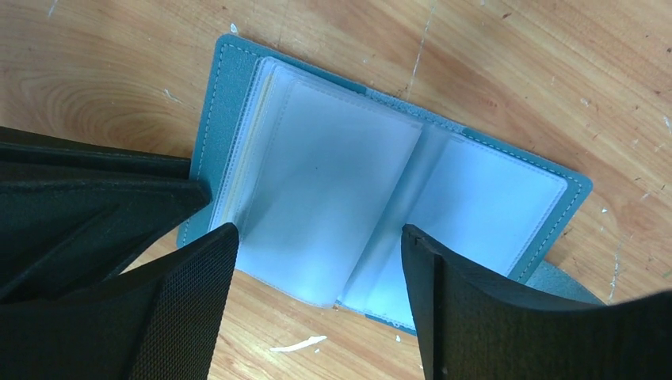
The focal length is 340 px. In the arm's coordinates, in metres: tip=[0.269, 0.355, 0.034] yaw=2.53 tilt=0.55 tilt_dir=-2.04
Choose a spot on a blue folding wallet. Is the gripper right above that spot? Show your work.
Blue folding wallet: pixel (330, 164)
Where the gripper would land: (319, 232)
Offset right in the image: about 0.005 m
Offset up in the image: about 0.031 m
Image right, in the arm's axes = (cos(yaw), sin(yaw)) = (cos(2.53), sin(2.53)) = (-0.819, 0.574)
Image up, in the arm's axes = (-sin(yaw), cos(yaw)) = (-0.574, -0.819)
Move = offset right * image right + offset up * image up = 0.005 * (-0.819, 0.574) + 0.031 * (-0.574, -0.819) = (-0.022, -0.023) m
Target = tip + move = (0.269, 0.355) + (-0.022, -0.023) = (0.247, 0.332) m
Length of the move = sqrt((-0.022)^2 + (-0.023)^2) = 0.032 m
Lined up (within 0.02 m)? 0.032 >= 0.02, so no
